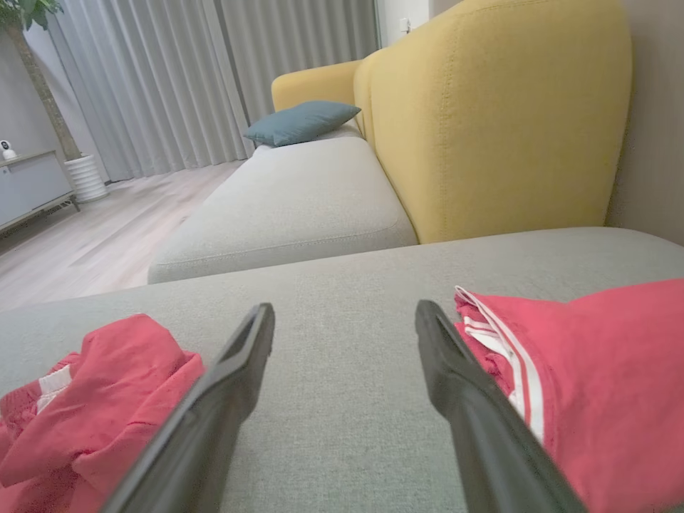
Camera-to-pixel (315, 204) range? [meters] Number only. 0.77
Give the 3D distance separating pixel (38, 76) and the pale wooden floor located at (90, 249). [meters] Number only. 2.00
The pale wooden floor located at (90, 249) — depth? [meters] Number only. 1.91
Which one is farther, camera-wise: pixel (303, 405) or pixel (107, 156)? pixel (107, 156)
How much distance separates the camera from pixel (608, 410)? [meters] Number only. 0.20
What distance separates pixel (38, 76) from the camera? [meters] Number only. 2.83
